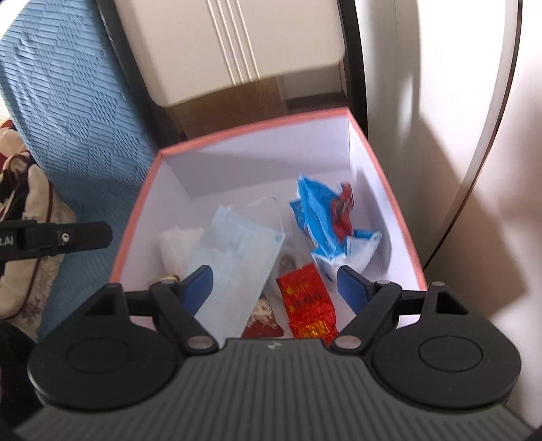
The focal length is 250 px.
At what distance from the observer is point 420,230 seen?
18.40 inches

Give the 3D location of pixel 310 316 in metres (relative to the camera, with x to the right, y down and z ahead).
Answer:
(0.037, 0.112, 0.254)

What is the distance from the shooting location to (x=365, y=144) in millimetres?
293

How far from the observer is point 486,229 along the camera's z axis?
231mm

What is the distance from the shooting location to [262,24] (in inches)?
10.13

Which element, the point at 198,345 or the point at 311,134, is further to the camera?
the point at 311,134

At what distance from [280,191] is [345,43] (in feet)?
0.83

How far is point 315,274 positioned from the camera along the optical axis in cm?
26.3

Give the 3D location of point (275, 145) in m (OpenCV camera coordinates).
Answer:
(-0.001, -0.103, 0.374)

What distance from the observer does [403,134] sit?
47.6 cm

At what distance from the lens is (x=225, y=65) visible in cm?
29.8

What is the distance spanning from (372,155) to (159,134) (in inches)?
12.62

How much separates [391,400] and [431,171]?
0.44 metres

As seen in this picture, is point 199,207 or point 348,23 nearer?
point 348,23

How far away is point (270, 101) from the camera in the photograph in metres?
0.81

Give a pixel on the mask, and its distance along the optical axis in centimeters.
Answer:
[234, 250], 30.4 centimeters

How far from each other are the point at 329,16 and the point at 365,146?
0.18 meters

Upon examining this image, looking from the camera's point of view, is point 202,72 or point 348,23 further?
point 202,72

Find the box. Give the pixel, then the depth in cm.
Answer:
(390,203), 23.6 cm
